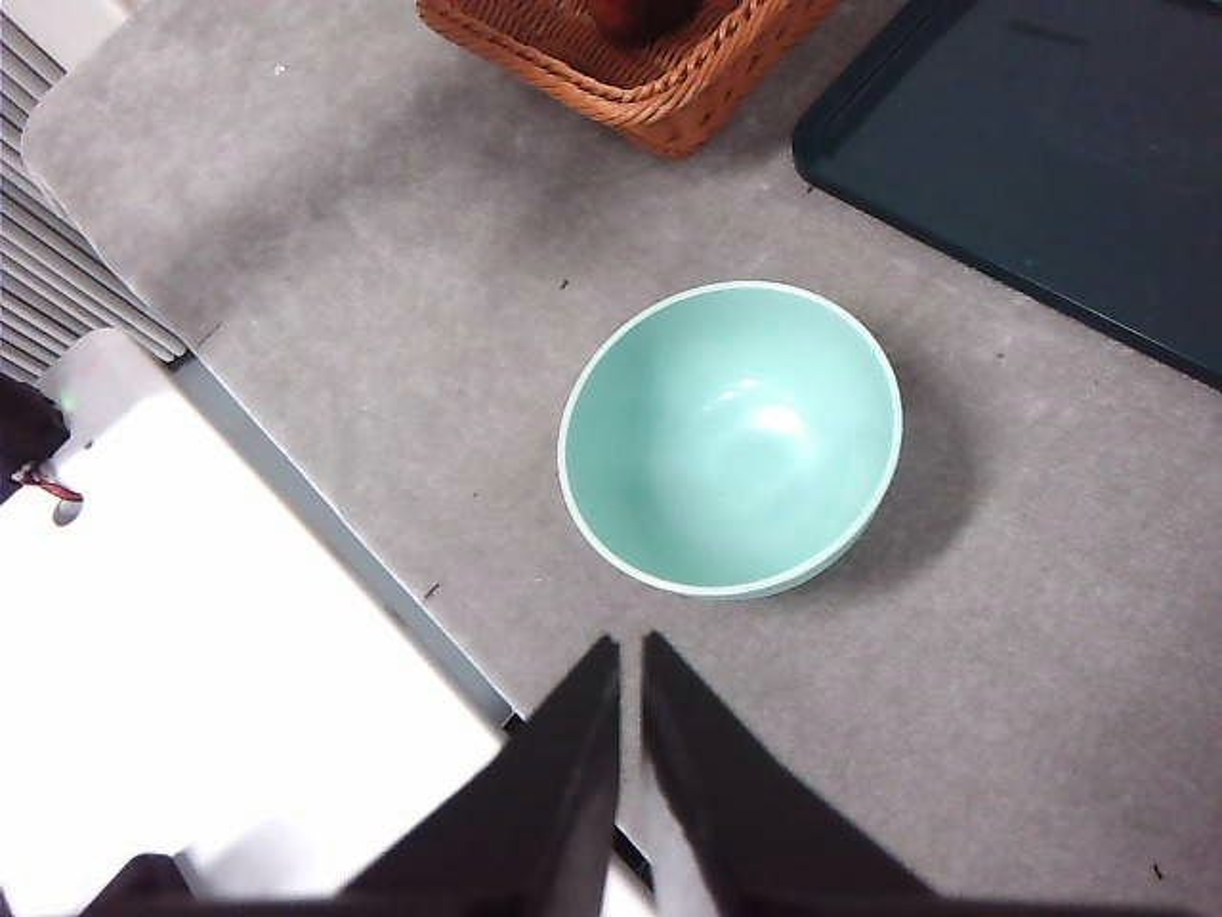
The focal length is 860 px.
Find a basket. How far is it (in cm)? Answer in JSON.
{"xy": [673, 90], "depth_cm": 36.3}
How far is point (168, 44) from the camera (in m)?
0.617
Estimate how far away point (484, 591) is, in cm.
36.0
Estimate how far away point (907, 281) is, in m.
0.360
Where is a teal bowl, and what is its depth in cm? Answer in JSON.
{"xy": [728, 457], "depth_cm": 34.7}
